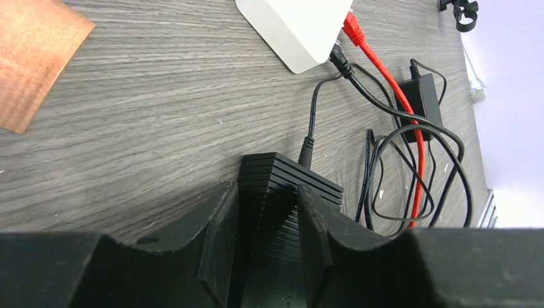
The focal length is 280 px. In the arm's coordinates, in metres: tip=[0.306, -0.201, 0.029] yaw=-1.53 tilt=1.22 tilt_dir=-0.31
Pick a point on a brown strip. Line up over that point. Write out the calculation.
Brown strip: at (46, 30)
Where the gripper would land: (267, 189)
Gap right in the image: about -0.100 m
Gap up in the image: about 0.047 m
Image right, in the arm's axes = (cos(yaw), sin(yaw)) = (cos(-1.53), sin(-1.53)) = (0.041, -0.999)
Image up, in the arm's axes = (-sin(yaw), cos(yaw)) = (0.999, 0.041)
Move = gap right * image right + gap up * image up = -0.100 * (0.041, -0.999) + 0.047 * (0.999, 0.041) = (0.043, 0.102) m
Goal = tip + move = (0.306, -0.201) + (0.043, 0.102) = (0.349, -0.099) m
Distance to move = sqrt(0.043^2 + 0.102^2) = 0.111 m
Lined up before moving (within 0.02 m)? 0.111 >= 0.02, so no
